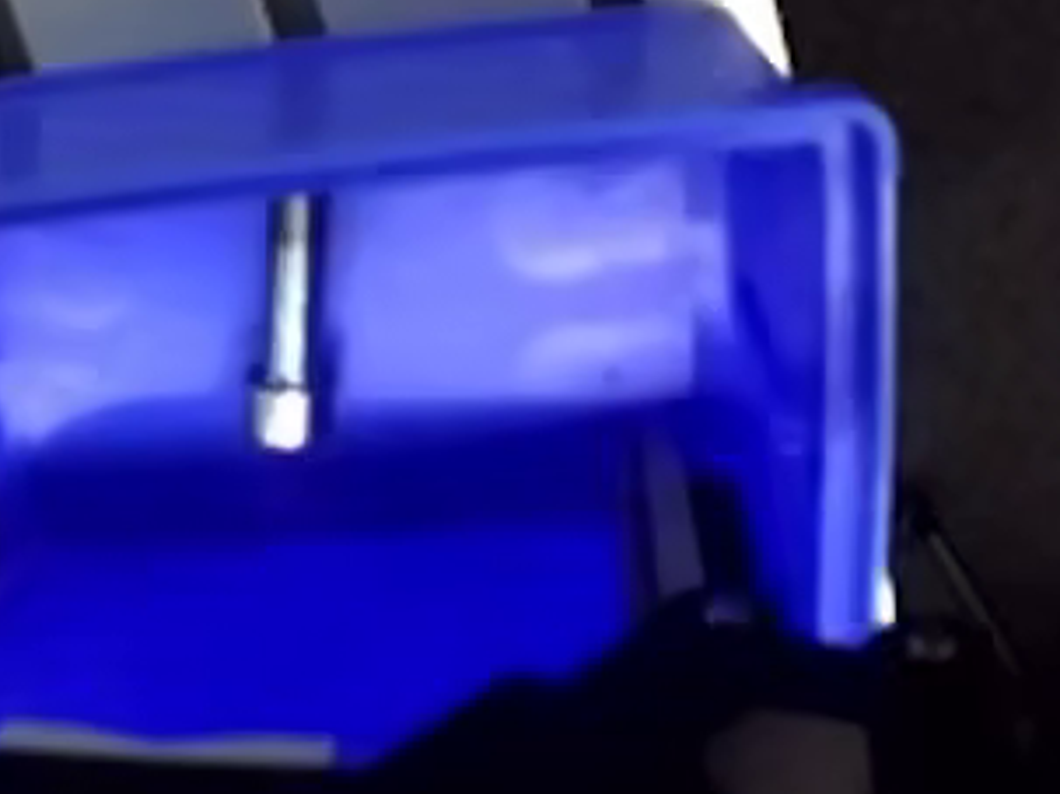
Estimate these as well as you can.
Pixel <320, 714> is 4.6 centimeters above the table.
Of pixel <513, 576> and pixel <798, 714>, pixel <798, 714> is higher.
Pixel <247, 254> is 0.0 centimeters above the table.
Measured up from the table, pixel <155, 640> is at 2.9 centimeters.
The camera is 21.2 centimeters above the table.
